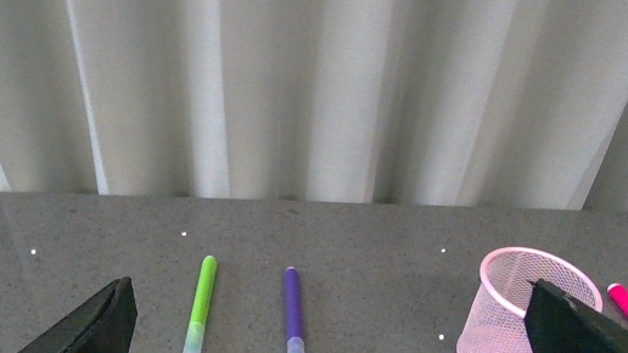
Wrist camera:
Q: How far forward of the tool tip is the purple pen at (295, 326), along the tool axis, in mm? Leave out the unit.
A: 253
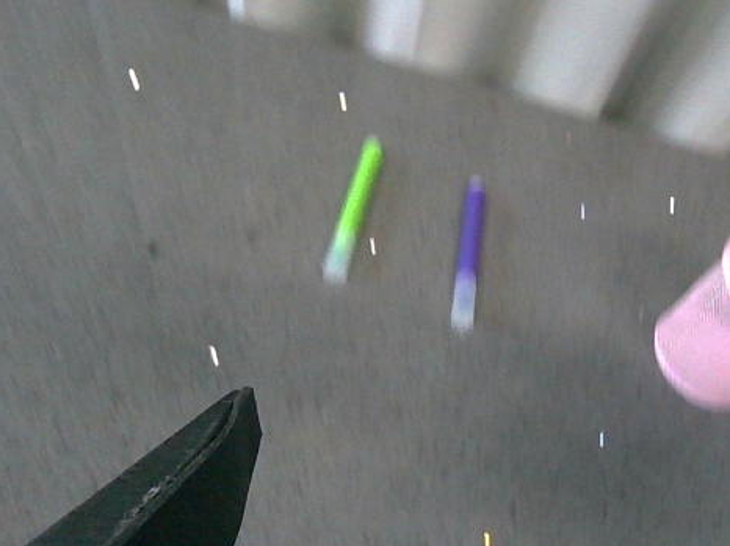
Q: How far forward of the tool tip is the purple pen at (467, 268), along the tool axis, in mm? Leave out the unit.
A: 320
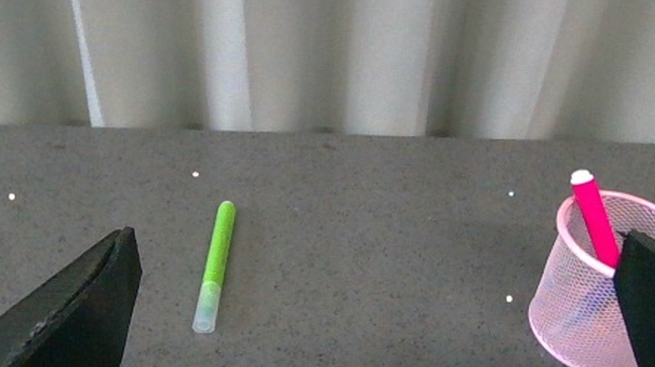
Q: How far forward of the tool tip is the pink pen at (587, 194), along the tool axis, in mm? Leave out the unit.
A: 210
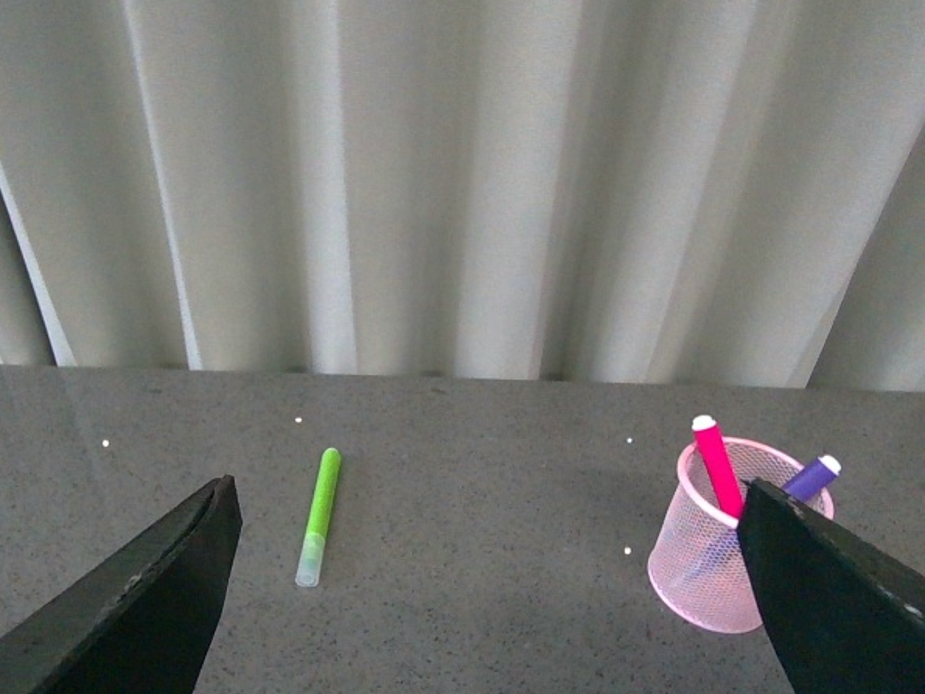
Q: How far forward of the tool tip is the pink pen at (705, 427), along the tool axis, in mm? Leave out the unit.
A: 216
